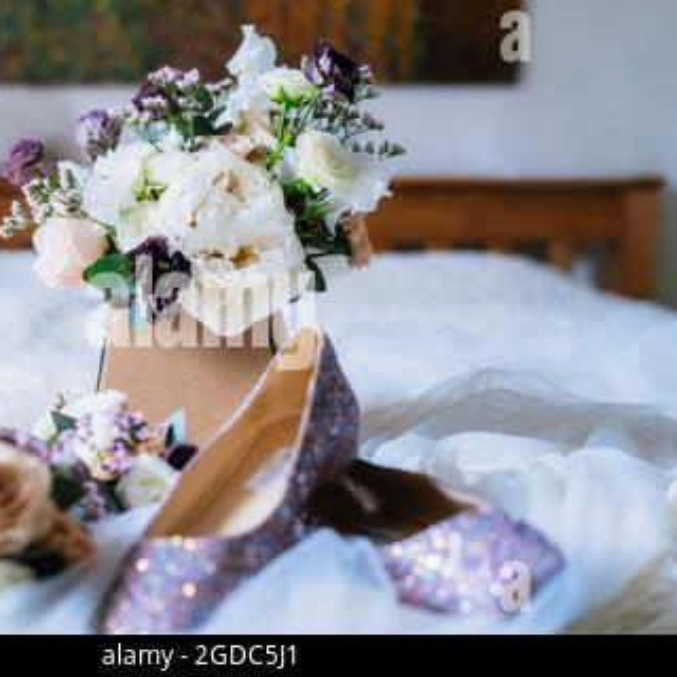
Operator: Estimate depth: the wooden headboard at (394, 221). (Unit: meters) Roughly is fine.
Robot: Roughly 2.82 m.
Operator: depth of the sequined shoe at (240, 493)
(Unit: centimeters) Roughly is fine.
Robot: Approximately 115 cm.
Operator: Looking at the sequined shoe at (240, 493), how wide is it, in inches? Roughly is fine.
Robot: It measures about 3 in.
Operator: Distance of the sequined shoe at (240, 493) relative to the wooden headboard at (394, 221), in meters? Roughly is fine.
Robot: Just about 1.72 m.
